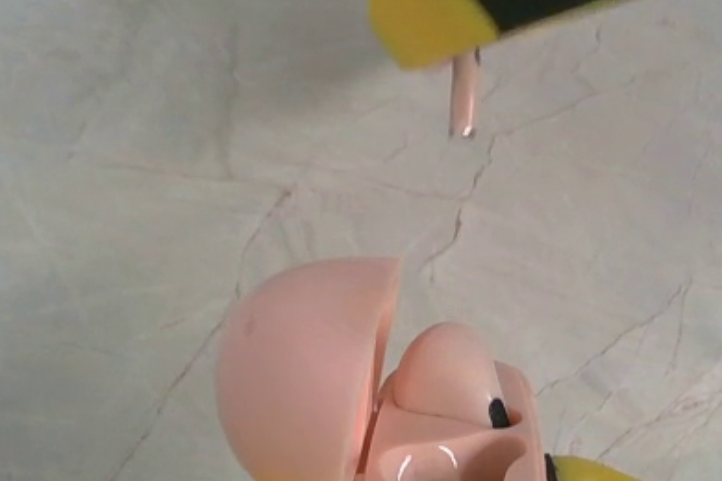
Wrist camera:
Operator: A robot computes the horizontal offset from the lid to the pale pink earbud seen at column 445, row 378 in image pixels, with x increasing rightward. Is that offset positive or negative? Format: JSON
Robot: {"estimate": "positive"}
Operator: In a left-right mirrored copy of the photo, which side of the lid is the pale pink earbud seen at column 445, row 378 on, left or right? Format: JSON
Robot: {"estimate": "left"}
